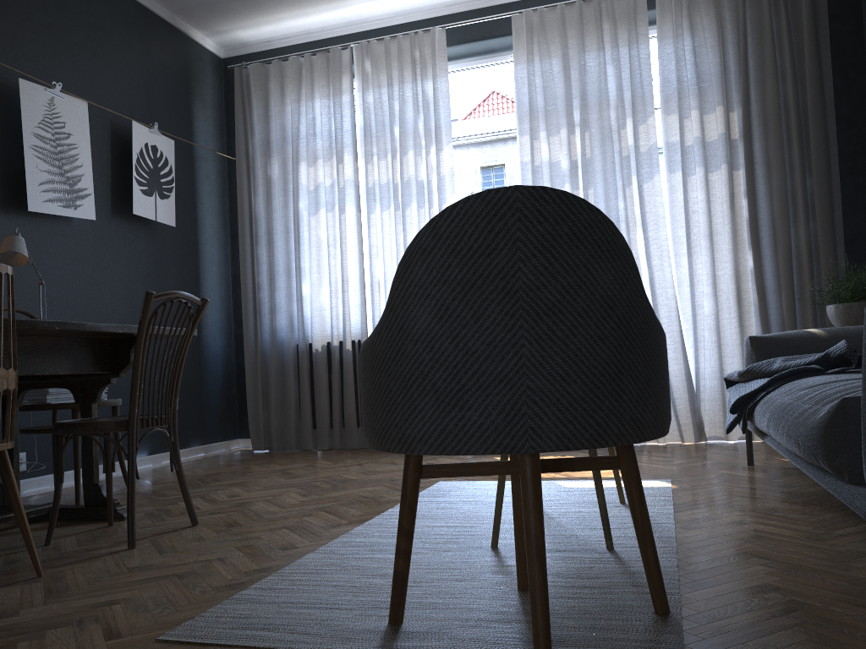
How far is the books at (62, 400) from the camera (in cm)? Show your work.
Edges: (23, 401), (111, 399)
Physical size ≈ 40.8 cm
Size in the image = √((111 − 23)² + (401 − 399)²) = 88 px
Focal length ≈ 750 px
Distance from the camera = focal length × physical size ÷ size in the image = 750 × 40.8 ÷ 88 = 347.7 cm
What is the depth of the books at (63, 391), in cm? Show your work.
Edges: (25, 394), (107, 391)
Physical size ≈ 37.8 cm
Size in the image = √((107 − 25)² + (394 − 391)²) = 82 px
Distance from the camera = focal length × physical size ÷ size in the image = 750 × 37.8 ÷ 82 = 345.7 cm
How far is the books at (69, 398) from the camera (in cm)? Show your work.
Edges: (24, 400), (110, 398)
Physical size ≈ 39.9 cm
Size in the image = √((110 − 24)² + (400 − 398)²) = 86 px
Distance from the camera = focal length × physical size ÷ size in the image = 750 × 39.9 ÷ 86 = 348.0 cm
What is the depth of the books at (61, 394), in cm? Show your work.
Edges: (25, 393), (107, 393)
Physical size ≈ 38.0 cm
Size in the image = 107 − 25 = 82 px
Distance from the camera = focal length × physical size ÷ size in the image = 750 × 38.0 ÷ 82 = 347.6 cm
